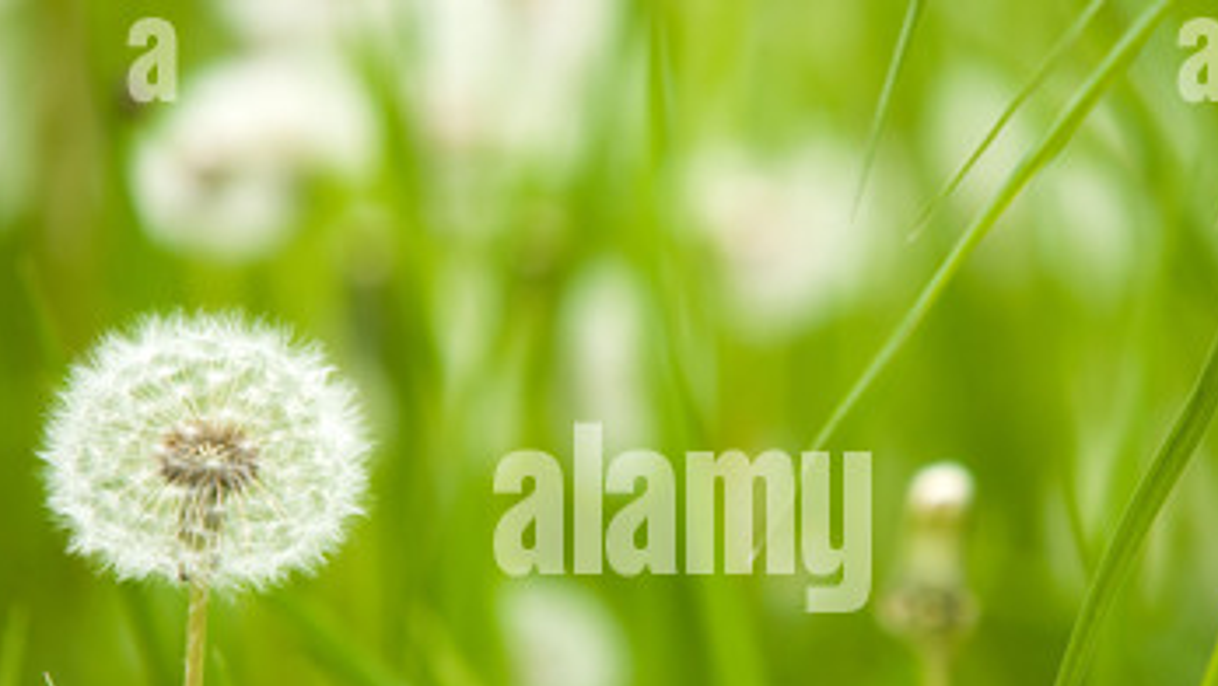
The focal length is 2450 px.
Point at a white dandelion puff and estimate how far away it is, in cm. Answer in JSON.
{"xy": [204, 453], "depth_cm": 34.3}
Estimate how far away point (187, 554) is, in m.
0.337
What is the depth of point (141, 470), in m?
0.348
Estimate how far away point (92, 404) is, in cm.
35.5
